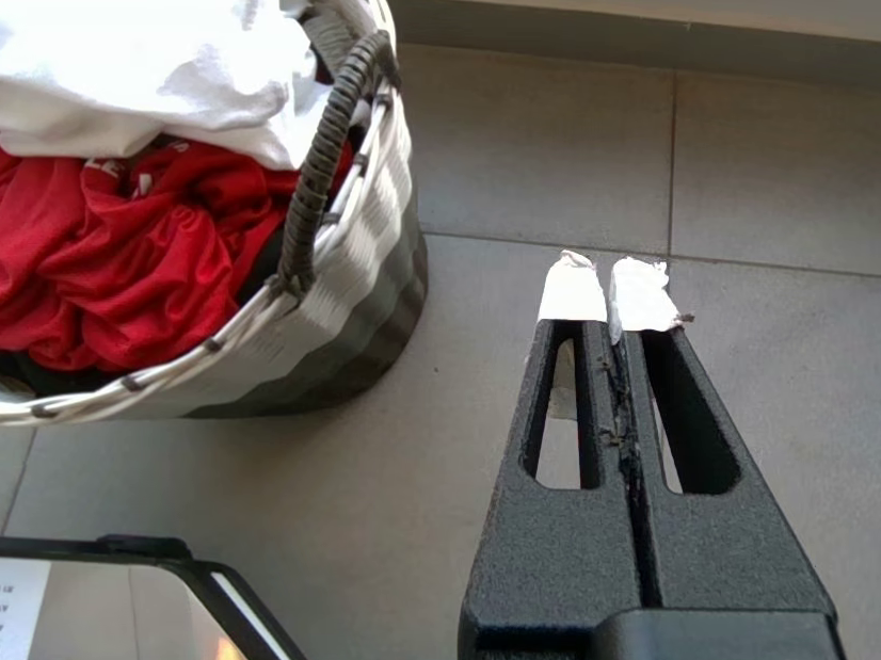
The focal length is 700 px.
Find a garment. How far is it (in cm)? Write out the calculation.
Location: (84, 258)
Edges: (63, 370), (89, 161)
Apparent size = sqrt((89 - 63)**2 + (370 - 161)**2) = 211 px
Actual size ~ 10.6 cm
Distance = focal length * actual size / apparent size = 700 * 10.6 / 211 = 35.2 cm
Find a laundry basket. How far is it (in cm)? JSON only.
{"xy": [311, 341], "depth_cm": 43.0}
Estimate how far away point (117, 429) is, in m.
0.662
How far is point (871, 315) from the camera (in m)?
0.723
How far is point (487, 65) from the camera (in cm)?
79.2
